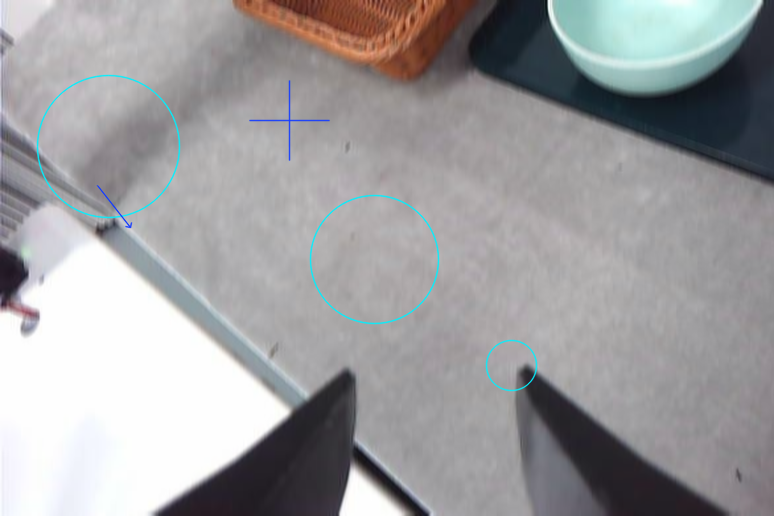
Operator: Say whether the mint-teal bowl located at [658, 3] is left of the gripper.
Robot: no
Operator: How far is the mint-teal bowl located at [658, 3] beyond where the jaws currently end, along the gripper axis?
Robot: about 31.9cm
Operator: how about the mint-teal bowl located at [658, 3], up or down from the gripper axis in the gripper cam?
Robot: up
